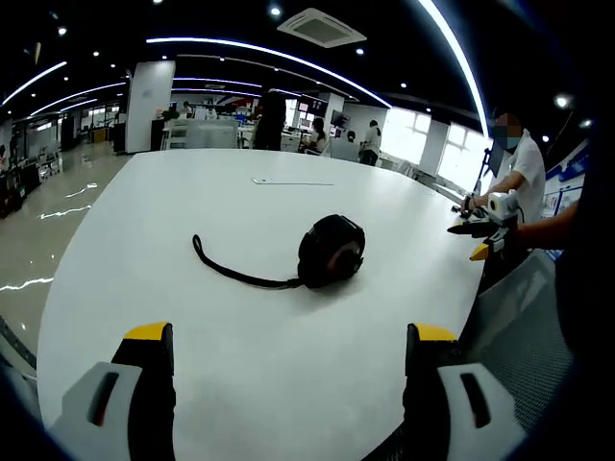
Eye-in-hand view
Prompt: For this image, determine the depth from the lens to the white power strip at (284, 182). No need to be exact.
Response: About 61 centimeters from the camera.

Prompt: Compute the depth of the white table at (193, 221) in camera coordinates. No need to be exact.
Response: Its depth is about 32 centimeters.

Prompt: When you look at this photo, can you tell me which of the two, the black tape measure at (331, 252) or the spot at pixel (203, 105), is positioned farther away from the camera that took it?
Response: That's the spot at pixel (203, 105).

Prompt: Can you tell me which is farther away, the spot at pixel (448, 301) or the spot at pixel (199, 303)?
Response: The spot at pixel (448, 301).

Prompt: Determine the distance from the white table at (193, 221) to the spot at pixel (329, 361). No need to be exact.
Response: The distance is about 30 centimeters.

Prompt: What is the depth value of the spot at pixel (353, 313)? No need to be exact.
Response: The camera is 23 centimeters from the spot at pixel (353, 313).

